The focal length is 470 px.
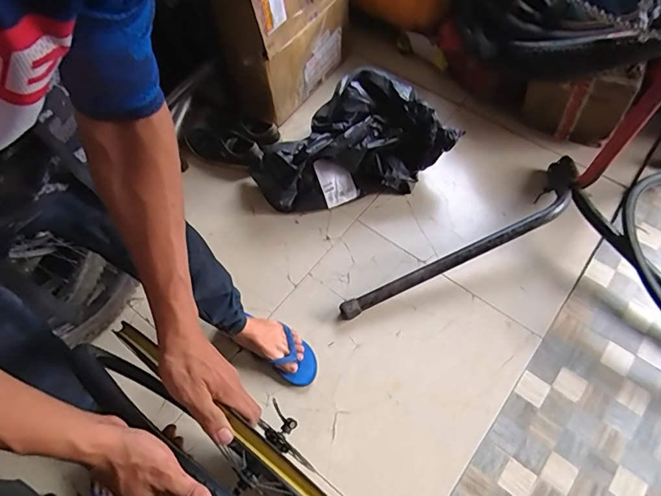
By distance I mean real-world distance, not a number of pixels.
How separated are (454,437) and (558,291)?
18.68 inches

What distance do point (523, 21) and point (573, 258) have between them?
0.668m

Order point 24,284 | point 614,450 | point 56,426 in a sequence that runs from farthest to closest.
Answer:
point 614,450 > point 24,284 > point 56,426

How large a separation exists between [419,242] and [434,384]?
1.287 ft

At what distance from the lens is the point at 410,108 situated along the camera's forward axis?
1251 mm

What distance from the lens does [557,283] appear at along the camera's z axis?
1.241 m

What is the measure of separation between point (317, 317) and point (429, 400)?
349 millimetres

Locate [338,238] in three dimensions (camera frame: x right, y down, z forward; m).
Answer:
(0.022, -0.027, 1.348)

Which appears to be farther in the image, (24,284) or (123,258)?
(123,258)

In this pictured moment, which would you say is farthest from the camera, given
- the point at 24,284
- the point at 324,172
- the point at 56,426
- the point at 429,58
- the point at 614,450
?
the point at 429,58

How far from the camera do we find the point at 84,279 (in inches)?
48.50

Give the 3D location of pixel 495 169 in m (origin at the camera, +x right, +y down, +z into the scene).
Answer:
(0.542, -0.259, 1.528)

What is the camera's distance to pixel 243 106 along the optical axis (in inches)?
57.87

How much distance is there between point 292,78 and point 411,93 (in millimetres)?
423

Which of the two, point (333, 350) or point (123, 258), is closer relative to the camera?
point (123, 258)

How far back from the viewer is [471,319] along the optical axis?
1227 mm

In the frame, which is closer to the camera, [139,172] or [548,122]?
[139,172]

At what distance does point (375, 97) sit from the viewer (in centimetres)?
126.0

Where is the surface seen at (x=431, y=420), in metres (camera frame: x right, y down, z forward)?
(0.243, 0.414, 1.120)

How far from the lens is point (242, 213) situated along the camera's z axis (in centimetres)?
139.0

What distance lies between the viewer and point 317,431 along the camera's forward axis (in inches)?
42.46

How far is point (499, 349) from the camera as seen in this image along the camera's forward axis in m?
1.186

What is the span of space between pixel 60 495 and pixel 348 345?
0.742 meters
